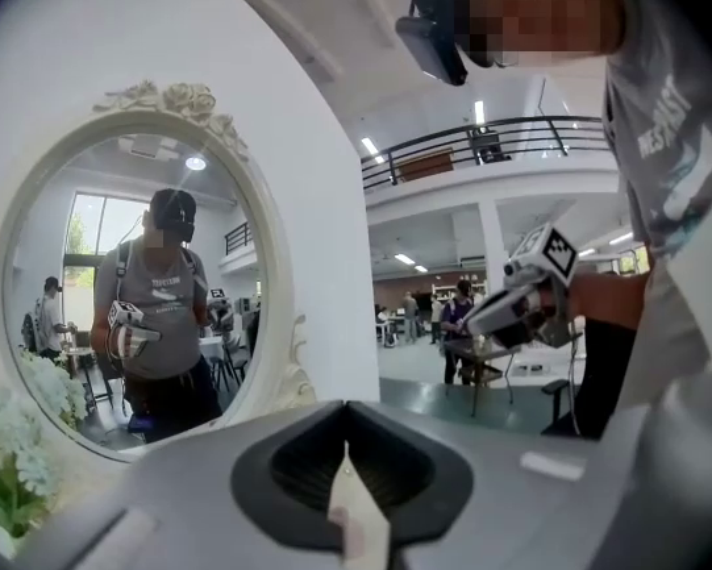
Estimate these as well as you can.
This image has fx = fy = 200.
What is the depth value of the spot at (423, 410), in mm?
The depth is 1953 mm.
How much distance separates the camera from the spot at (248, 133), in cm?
It's about 33.4 cm away.
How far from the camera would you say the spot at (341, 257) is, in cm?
Roughly 69.3 cm.
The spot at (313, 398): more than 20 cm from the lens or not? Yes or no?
yes
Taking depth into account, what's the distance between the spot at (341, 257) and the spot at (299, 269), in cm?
My estimate is 25.6 cm.
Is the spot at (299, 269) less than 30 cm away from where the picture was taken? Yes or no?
no
